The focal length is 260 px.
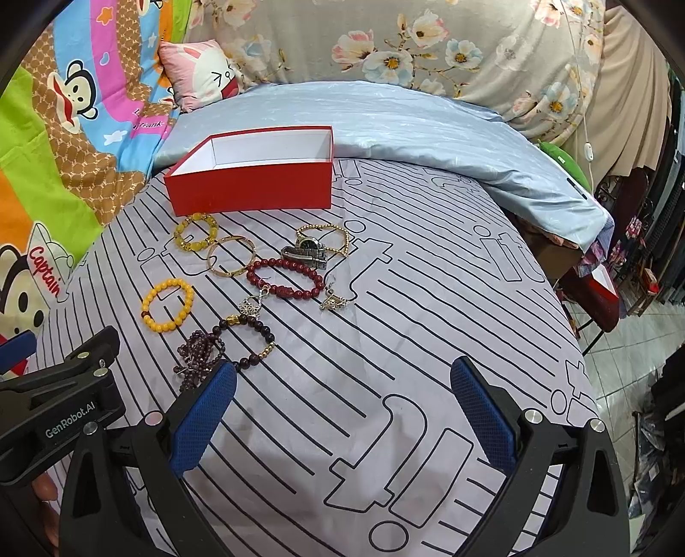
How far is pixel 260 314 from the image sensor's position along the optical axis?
0.735 ft

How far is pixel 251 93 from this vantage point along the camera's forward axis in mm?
830

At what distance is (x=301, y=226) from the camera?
0.30 metres

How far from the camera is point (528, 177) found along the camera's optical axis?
1.461ft

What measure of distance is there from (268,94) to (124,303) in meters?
0.96

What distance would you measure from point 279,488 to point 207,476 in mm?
52

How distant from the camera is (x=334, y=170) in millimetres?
411

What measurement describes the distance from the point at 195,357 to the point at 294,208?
221 mm

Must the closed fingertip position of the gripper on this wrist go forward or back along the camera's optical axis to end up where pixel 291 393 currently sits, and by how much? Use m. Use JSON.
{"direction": "forward", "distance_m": 0.051}

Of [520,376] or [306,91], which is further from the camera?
[306,91]

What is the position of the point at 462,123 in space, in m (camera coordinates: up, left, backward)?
(0.567, -0.407, -0.721)

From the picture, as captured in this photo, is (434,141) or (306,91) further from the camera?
(306,91)

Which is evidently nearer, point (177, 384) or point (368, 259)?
point (177, 384)

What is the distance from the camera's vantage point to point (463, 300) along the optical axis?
244 millimetres

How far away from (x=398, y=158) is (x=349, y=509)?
50.6 cm

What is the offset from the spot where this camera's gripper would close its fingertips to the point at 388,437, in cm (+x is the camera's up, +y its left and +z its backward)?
(-6.7, -3.0, -3.2)

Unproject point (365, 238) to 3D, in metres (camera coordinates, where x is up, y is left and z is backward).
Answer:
(0.056, -0.024, -0.296)

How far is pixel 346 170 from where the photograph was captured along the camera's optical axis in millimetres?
413

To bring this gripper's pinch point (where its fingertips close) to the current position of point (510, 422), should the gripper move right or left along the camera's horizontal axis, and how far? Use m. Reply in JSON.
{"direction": "right", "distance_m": 0.051}

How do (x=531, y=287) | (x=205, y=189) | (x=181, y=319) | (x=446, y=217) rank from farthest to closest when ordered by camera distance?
(x=446, y=217) → (x=205, y=189) → (x=531, y=287) → (x=181, y=319)

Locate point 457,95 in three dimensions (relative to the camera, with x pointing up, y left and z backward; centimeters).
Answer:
(89.0, -52.5, -90.8)

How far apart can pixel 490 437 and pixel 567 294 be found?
5.264 feet

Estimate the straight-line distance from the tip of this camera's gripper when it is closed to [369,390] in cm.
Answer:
6.9

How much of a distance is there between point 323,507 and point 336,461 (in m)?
0.03

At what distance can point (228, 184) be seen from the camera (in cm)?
29.0

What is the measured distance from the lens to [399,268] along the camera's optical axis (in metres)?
0.27

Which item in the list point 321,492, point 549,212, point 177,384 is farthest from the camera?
point 549,212
